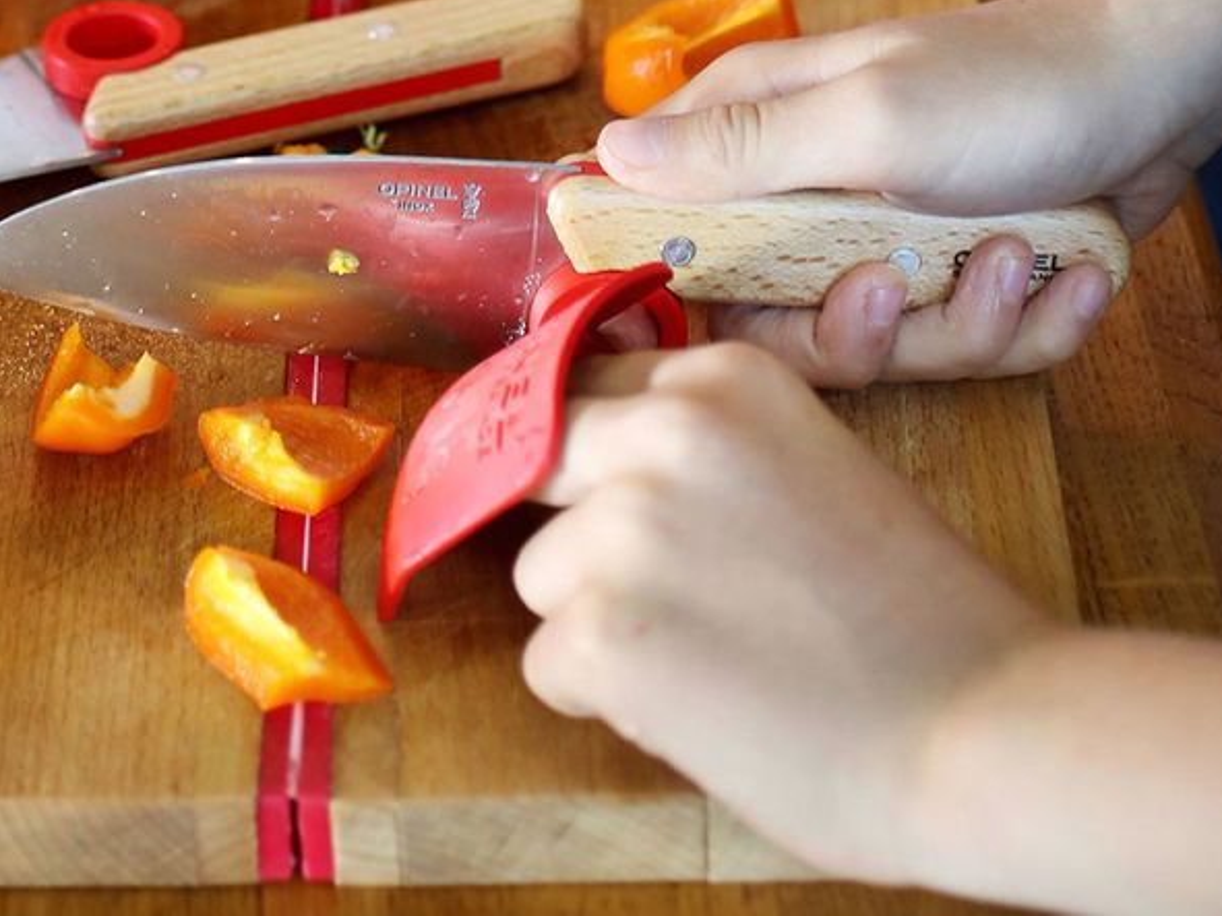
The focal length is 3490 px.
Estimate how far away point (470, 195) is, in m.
0.625
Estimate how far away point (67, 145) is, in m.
0.674
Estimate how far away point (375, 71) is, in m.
0.678
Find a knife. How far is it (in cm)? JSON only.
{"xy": [460, 247], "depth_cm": 62.7}
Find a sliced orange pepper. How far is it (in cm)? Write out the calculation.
Location: (278, 631)
Edge pixels: (189, 575), (385, 693)
Apparent span = √((385 - 189)² + (693 - 575)²) = 229 px
Real span ≈ 3.8 cm
Depth = focal length · real span / apparent span = 3490 · 3.8 / 229 = 57.9 cm
